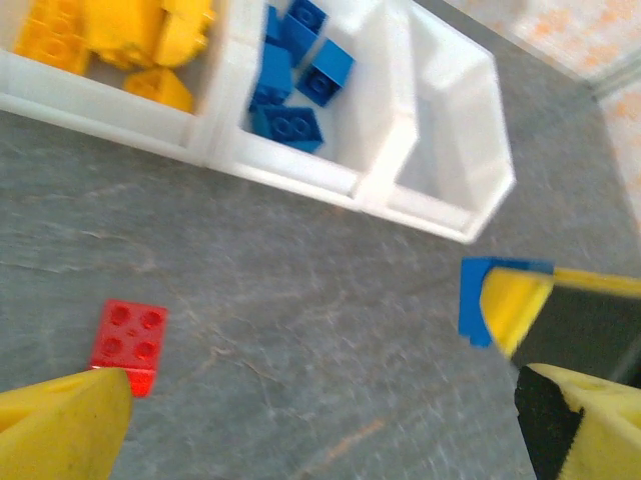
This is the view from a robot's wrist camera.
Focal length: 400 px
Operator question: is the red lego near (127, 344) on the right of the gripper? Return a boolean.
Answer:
False
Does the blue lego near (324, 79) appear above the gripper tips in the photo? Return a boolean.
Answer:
True.
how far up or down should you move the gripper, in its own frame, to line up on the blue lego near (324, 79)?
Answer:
You'd move 5cm up.
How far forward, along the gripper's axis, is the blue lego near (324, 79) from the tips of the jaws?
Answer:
That'd be 28cm.
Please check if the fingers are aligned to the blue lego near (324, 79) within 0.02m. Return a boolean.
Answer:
False
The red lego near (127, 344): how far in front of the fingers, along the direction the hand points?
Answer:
9cm along the approach axis.
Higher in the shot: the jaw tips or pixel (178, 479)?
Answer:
The jaw tips are higher in the shot.
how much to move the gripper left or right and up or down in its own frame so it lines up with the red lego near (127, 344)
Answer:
It's 10cm left and 6cm down.
